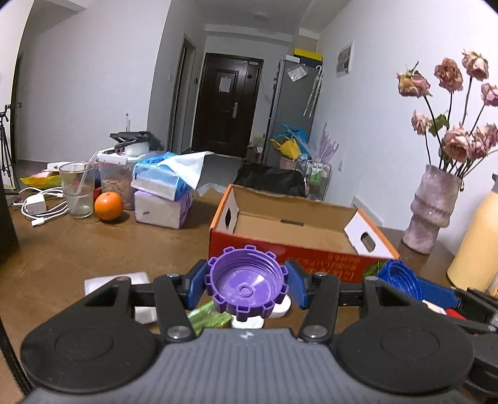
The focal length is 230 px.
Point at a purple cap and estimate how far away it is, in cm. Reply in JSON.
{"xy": [247, 281], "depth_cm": 14.8}
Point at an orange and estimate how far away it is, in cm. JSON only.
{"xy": [109, 206], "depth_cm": 40.2}
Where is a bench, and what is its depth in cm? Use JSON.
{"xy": [93, 249], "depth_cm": 33.1}
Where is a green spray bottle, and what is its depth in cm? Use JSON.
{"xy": [209, 317], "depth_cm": 23.5}
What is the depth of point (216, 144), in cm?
461.1
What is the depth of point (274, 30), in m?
3.416
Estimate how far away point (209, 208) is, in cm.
56.4
